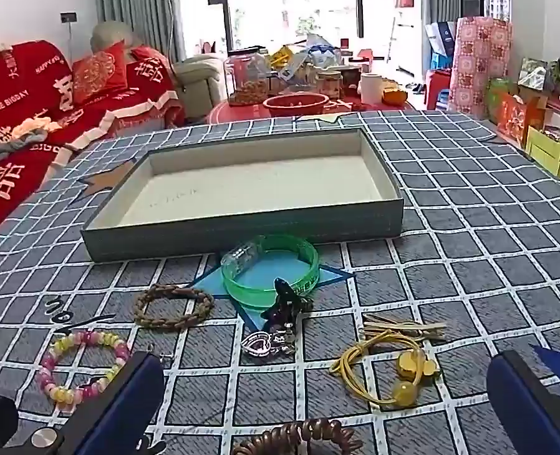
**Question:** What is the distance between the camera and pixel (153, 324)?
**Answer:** About 252 millimeters.

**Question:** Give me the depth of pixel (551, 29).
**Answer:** Roughly 1949 millimeters from the viewpoint.

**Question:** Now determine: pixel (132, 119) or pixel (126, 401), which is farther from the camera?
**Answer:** My answer is pixel (132, 119).

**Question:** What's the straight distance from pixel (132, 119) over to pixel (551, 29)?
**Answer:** Best guess: 2786 millimeters.

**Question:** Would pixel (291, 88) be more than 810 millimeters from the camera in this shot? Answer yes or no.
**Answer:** Yes.

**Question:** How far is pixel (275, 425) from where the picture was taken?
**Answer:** Roughly 181 millimeters from the viewpoint.

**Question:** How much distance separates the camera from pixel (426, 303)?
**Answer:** About 245 millimeters.

